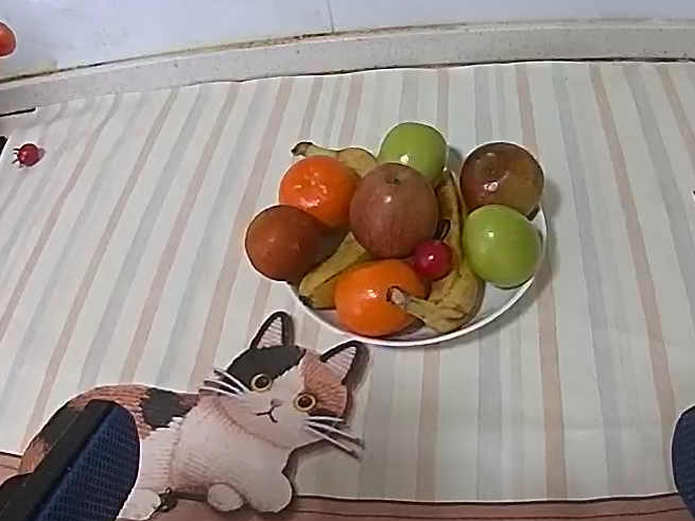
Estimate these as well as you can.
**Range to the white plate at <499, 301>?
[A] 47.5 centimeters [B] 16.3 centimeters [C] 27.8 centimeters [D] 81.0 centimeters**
[A]

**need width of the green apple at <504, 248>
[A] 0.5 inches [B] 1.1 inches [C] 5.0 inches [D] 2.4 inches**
[D]

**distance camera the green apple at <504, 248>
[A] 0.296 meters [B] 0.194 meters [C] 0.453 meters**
[C]

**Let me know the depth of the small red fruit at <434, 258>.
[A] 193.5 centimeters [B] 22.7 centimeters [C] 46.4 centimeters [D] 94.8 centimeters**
[C]

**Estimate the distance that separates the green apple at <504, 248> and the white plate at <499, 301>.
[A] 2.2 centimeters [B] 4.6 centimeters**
[B]

